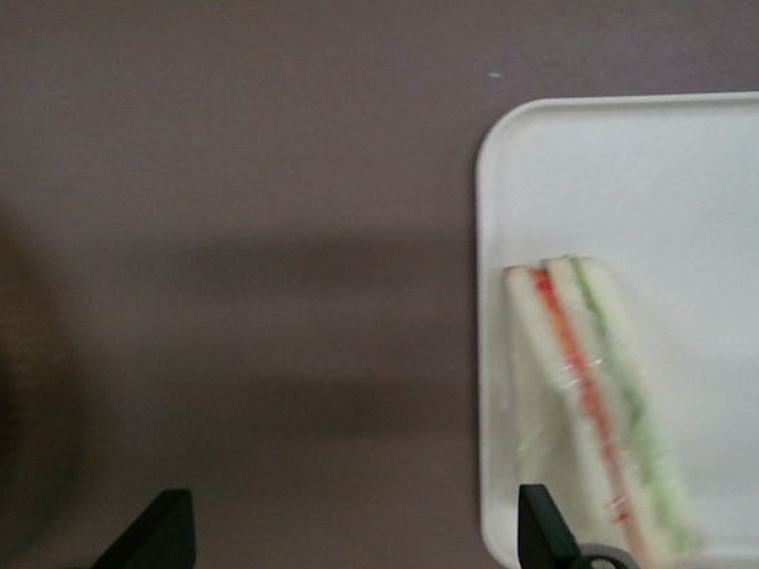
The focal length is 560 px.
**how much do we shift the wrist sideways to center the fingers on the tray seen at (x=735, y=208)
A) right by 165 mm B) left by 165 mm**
A

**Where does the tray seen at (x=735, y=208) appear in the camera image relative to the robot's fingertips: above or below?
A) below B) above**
B

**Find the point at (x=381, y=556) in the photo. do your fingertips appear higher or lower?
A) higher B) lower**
A

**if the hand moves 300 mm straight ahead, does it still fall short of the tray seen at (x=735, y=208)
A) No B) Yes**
A

